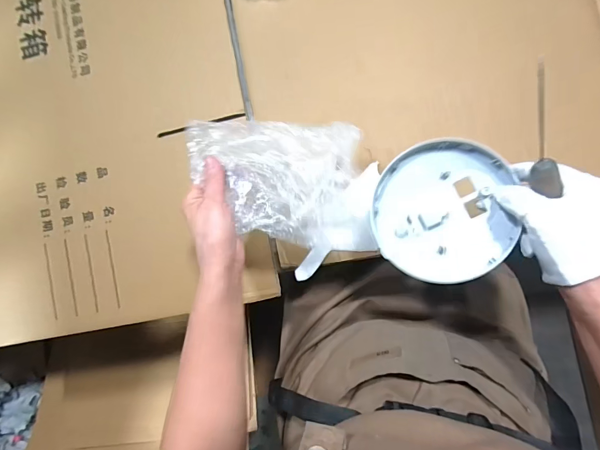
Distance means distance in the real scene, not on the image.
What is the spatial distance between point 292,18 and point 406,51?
6.37 inches

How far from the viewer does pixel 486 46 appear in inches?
17.87

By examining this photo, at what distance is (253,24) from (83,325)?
0.50 meters

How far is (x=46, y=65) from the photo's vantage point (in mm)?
535

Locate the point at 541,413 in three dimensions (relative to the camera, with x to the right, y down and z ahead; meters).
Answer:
(0.265, 0.207, 0.379)

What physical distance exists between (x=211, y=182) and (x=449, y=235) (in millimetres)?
247

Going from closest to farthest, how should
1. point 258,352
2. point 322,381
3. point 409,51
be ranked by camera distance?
1. point 322,381
2. point 409,51
3. point 258,352

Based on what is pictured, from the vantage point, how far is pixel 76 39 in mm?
529

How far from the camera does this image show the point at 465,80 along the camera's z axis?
466 millimetres

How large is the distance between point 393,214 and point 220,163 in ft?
0.62

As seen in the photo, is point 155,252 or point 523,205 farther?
point 155,252

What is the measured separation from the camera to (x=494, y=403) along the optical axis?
0.34 m

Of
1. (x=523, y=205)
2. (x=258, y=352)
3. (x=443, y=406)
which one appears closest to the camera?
(x=523, y=205)

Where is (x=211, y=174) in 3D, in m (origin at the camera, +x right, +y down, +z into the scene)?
(-0.091, -0.052, 0.359)

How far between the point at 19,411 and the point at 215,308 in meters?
1.05

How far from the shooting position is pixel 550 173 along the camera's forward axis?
0.28 meters

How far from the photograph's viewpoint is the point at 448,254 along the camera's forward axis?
13.70 inches

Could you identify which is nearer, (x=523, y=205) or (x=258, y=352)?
(x=523, y=205)

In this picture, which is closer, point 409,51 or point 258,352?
point 409,51

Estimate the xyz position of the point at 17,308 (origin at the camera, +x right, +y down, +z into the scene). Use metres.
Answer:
(-0.444, 0.131, 0.551)

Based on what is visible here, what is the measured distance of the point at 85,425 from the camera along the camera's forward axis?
0.88m

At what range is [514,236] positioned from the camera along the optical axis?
319 millimetres

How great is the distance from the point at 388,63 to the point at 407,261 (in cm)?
28.2
